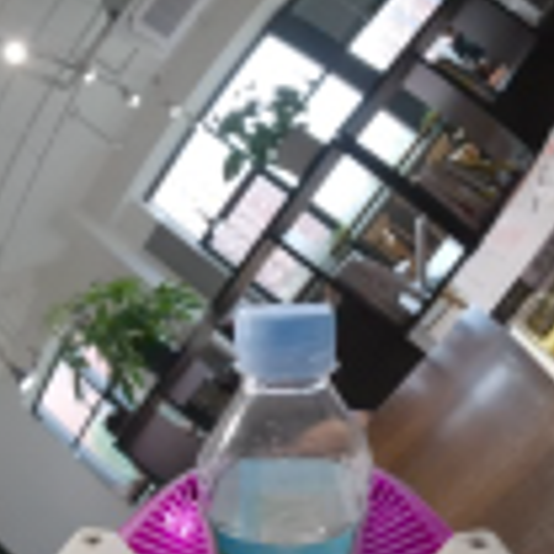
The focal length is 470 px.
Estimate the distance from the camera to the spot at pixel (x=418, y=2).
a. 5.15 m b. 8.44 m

a

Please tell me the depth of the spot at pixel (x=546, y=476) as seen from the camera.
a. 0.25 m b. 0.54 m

a

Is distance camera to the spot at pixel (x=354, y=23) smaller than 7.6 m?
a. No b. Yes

b

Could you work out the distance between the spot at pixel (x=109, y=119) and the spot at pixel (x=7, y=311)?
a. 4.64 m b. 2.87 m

b

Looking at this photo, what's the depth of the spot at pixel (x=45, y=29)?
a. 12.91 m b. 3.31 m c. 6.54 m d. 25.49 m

b

